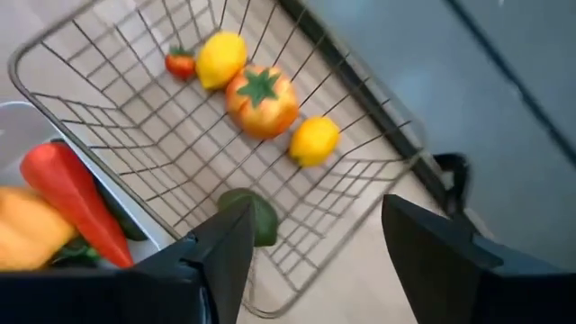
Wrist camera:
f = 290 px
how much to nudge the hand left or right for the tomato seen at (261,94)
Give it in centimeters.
3.8 cm left.
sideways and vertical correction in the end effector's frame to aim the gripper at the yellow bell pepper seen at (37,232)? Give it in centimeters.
Shift 22.0 cm left and 8.3 cm down.
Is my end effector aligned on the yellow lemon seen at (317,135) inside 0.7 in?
No.
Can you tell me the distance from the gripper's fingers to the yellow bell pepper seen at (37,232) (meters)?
About 0.259 m straight-line.
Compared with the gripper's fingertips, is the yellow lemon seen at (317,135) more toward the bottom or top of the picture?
The yellow lemon seen at (317,135) is nearer the top of the picture than the gripper's fingertips.
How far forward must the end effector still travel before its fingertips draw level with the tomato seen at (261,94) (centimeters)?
Estimated 20.7 cm.
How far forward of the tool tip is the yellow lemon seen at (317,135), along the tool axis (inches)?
Estimated 8.5 in.
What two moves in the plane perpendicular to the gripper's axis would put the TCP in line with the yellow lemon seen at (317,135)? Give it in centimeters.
Move the gripper 2.1 cm right and 2.9 cm down.
